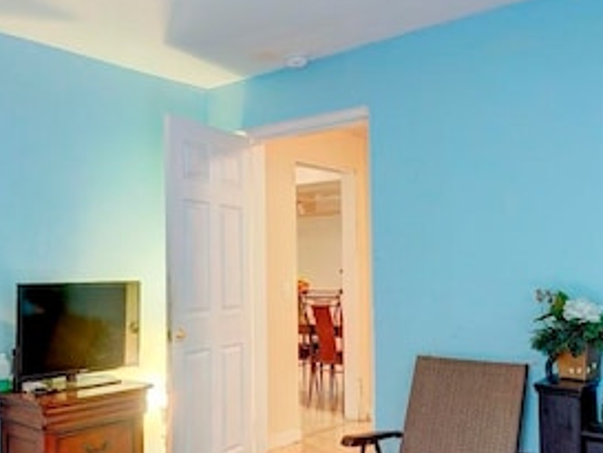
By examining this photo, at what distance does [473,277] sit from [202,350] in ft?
4.51

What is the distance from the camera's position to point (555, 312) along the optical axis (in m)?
2.96

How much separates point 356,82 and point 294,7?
73cm

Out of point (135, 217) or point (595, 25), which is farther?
point (135, 217)

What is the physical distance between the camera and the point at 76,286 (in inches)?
121

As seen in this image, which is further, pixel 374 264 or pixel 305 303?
pixel 305 303

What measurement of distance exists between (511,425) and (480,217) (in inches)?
35.5

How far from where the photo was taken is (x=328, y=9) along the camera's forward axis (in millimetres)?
3112

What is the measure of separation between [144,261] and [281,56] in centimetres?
133

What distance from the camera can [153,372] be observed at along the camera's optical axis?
12.2ft

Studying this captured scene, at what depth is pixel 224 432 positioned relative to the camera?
3.75 metres

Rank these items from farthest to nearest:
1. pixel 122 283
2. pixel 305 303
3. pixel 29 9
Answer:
pixel 305 303 → pixel 122 283 → pixel 29 9

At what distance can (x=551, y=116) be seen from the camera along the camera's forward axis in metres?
3.17

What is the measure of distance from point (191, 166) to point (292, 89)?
765 millimetres

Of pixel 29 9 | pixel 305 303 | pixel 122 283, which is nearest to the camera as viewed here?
pixel 29 9

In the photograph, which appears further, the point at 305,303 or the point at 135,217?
the point at 305,303

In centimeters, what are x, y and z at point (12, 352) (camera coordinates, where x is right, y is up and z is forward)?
(-135, -59, 300)

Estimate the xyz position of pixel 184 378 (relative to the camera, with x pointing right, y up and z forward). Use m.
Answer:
(-0.60, -0.78, 3.43)

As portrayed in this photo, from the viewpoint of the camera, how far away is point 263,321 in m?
4.30

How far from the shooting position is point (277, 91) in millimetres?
3980

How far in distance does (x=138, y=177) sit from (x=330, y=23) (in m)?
1.30

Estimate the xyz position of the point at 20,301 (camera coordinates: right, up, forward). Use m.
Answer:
(-1.24, -0.33, 2.84)

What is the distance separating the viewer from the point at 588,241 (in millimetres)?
3074
